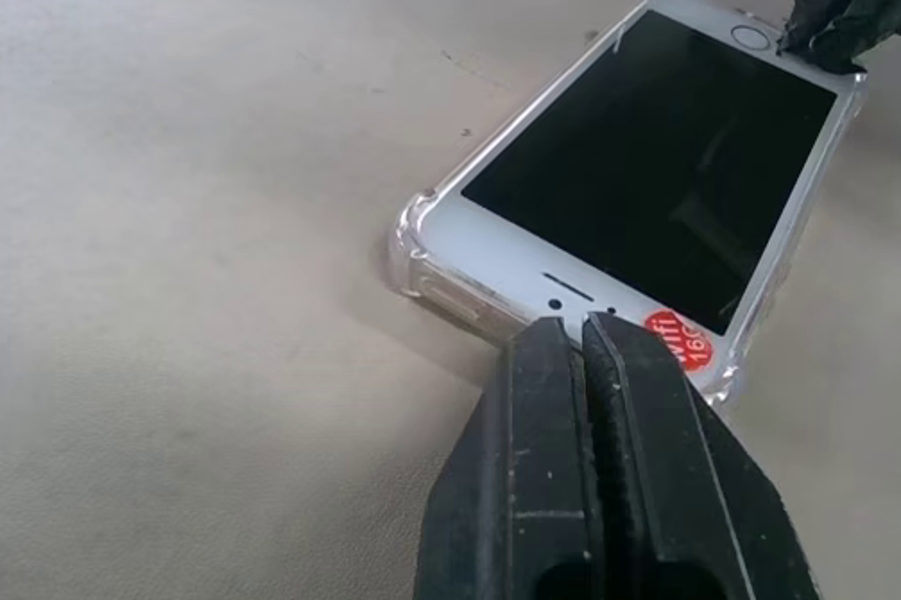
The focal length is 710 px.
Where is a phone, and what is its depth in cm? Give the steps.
Pixel: (643, 192)
Edges: (505, 123), (788, 253)
Size in the image = √((788 − 505)² + (253 − 123)²) = 311 px
Physical size ≈ 5.9 cm
Distance from the camera = focal length × physical size ÷ size in the image = 710 × 5.9 ÷ 311 = 13.5 cm
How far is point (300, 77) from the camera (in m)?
0.142
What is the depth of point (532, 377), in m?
0.084
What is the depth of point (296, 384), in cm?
10.1
